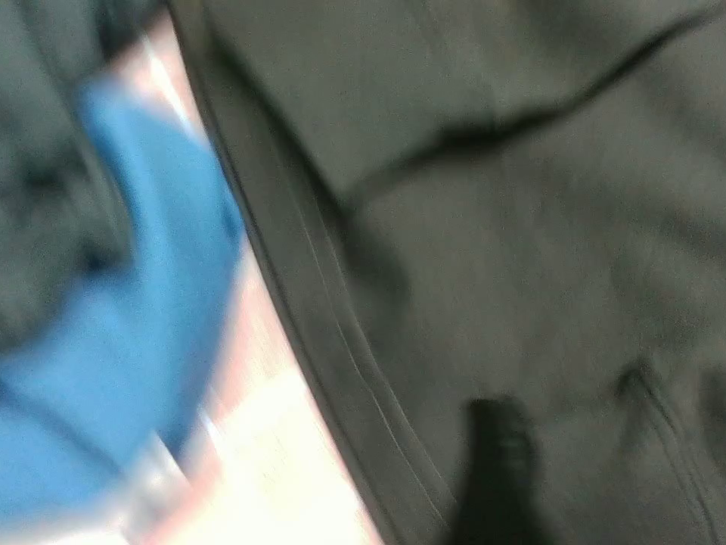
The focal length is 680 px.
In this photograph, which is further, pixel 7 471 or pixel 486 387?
pixel 486 387

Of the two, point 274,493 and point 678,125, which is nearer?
point 678,125

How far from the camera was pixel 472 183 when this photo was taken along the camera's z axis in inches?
8.26

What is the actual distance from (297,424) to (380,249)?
63mm

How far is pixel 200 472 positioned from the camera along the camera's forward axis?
0.229 metres

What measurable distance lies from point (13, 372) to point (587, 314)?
0.154 metres

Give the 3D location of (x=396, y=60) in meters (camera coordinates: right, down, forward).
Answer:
(0.011, -0.066, 0.215)

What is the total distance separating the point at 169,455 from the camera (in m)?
0.231

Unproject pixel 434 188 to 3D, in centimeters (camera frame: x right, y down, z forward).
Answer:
(2.2, -2.6, 21.2)

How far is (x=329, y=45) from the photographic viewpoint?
216mm

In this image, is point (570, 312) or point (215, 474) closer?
point (570, 312)

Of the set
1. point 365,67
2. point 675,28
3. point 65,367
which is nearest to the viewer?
point 65,367

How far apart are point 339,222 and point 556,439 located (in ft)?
0.308

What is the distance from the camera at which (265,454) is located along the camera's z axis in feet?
0.732

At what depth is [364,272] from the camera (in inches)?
8.52

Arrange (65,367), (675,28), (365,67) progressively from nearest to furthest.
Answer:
(65,367), (675,28), (365,67)

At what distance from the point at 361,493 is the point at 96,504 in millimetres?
78

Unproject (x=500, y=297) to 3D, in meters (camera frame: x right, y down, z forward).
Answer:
(0.042, 0.008, 0.206)

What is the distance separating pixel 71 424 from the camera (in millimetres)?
167

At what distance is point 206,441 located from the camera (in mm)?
229

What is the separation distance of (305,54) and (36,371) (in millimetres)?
122

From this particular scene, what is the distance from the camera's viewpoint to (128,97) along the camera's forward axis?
0.209m

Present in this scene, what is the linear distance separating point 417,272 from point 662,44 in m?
0.096
